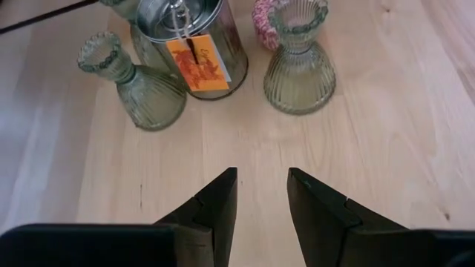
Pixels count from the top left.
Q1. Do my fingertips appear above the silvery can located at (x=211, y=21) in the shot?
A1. no

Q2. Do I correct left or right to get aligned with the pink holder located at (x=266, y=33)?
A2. right

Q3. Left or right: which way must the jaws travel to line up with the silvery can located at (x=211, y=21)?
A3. left

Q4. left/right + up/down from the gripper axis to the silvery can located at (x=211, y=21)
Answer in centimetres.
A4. left 3.2 centimetres, up 7.5 centimetres

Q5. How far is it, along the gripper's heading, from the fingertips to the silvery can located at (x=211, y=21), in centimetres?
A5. 11.1 centimetres

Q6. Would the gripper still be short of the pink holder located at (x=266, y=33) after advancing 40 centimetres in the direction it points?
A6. no

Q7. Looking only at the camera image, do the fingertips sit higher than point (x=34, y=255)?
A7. yes

